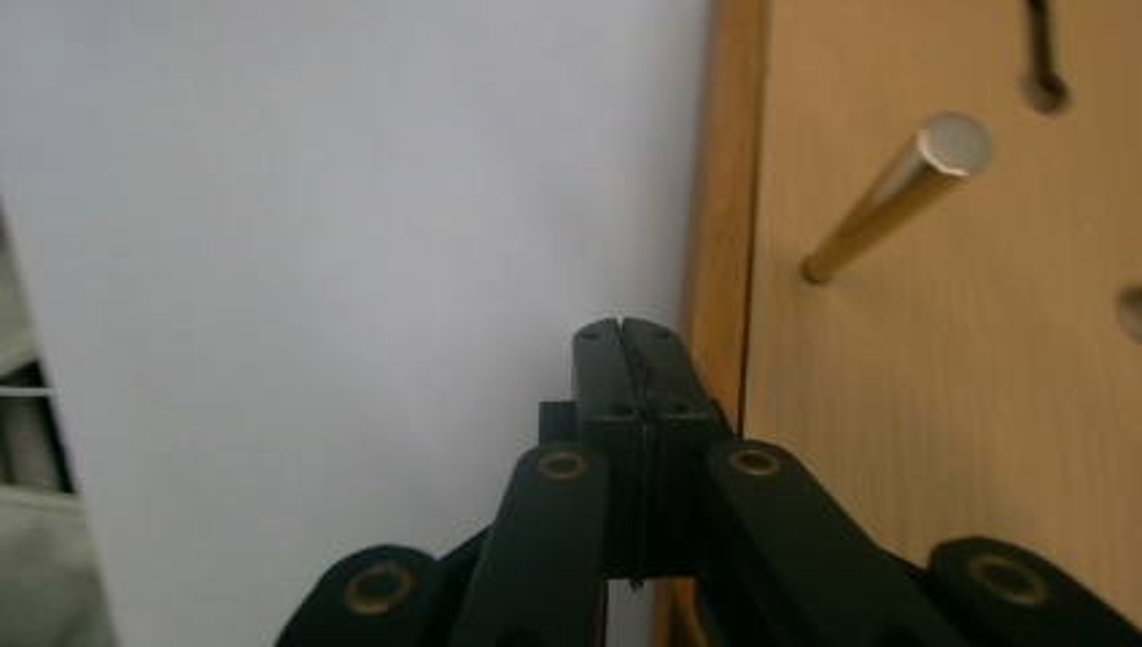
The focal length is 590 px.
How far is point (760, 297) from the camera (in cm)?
8.8
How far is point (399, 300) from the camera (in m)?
0.125
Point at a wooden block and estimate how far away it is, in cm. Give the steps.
Location: (944, 405)
Opposite edges: (752, 312), (1113, 312)
Apparent span = 1113 - 752 = 361 px
Actual span ≈ 5.5 cm
Distance from the camera = focal length · actual span / apparent span = 590 · 5.5 / 361 = 9.0 cm
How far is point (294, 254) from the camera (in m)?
0.128
